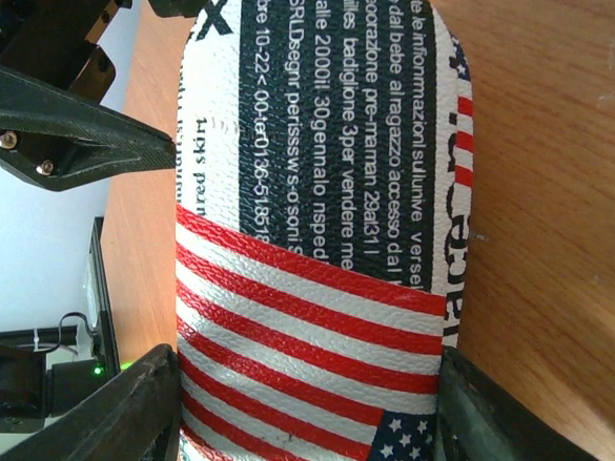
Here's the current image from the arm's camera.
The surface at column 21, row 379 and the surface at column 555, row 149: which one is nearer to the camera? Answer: the surface at column 555, row 149
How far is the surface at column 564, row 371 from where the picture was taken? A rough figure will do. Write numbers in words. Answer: nine centimetres
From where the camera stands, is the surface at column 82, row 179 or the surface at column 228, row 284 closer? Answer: the surface at column 228, row 284
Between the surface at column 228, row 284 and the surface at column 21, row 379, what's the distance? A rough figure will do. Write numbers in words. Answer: fifty centimetres
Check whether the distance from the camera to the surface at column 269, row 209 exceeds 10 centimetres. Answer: nope
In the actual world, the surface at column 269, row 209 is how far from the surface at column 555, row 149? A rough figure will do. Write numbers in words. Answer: seven centimetres
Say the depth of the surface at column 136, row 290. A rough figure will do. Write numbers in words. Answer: forty-five centimetres
